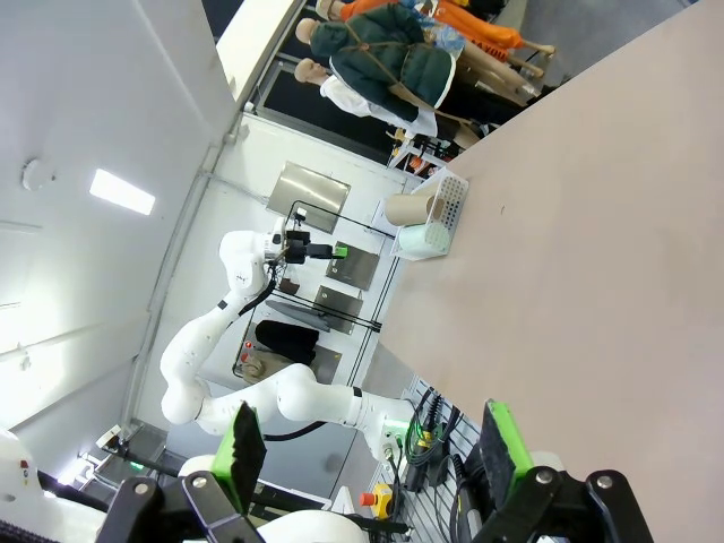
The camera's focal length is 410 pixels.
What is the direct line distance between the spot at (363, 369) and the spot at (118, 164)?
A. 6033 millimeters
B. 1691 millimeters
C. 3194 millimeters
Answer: C
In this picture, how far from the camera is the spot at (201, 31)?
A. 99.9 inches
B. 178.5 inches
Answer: A
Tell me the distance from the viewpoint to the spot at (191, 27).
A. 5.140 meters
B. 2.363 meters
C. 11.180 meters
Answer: B
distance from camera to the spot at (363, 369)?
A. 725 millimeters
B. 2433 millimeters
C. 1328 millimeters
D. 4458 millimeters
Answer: D
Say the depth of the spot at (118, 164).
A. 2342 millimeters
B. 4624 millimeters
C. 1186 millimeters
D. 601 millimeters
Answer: A
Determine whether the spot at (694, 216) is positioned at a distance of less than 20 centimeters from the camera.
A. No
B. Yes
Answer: A
